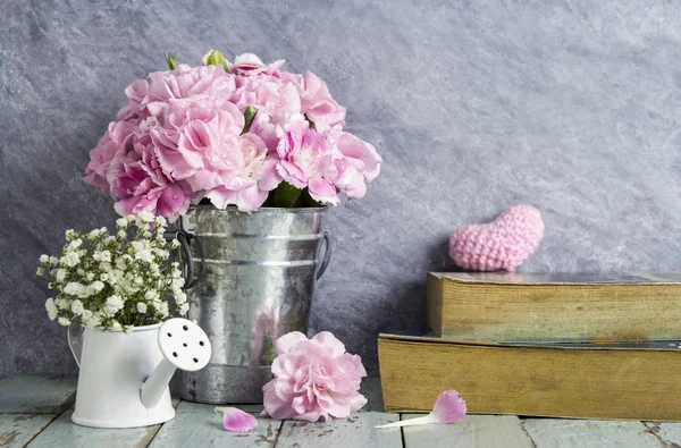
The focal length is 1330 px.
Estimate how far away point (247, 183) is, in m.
0.84
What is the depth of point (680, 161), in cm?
97.5
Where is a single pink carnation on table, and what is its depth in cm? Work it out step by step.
Pixel: (313, 379)
Opposite edges: (265, 385), (366, 373)
Size in the image = √((366 − 265)² + (385 − 373)²) = 102 px
Physical size ≈ 6.4 cm
Depth = focal length × physical size / size in the image = 1330 × 6.4 / 102 = 83.5 cm
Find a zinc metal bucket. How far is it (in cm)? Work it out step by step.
Pixel: (246, 292)
Opposite edges: (215, 403), (269, 210)
Size in the image = √((269 − 215)² + (403 − 210)²) = 200 px
Physical size ≈ 13.3 cm
Depth = focal length × physical size / size in the image = 1330 × 13.3 / 200 = 88.4 cm
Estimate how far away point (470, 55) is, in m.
0.97
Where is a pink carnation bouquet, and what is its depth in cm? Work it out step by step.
Pixel: (228, 142)
Opposite edges: (90, 153), (369, 144)
Size in the image = √((369 − 90)² + (153 − 144)²) = 279 px
Physical size ≈ 17.9 cm
Depth = focal length × physical size / size in the image = 1330 × 17.9 / 279 = 85.3 cm
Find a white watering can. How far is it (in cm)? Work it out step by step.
Pixel: (134, 372)
Opposite edges: (72, 417), (204, 332)
Size in the image = √((204 − 72)² + (417 − 332)²) = 157 px
Physical size ≈ 9.6 cm
Depth = focal length × physical size / size in the image = 1330 × 9.6 / 157 = 81.3 cm
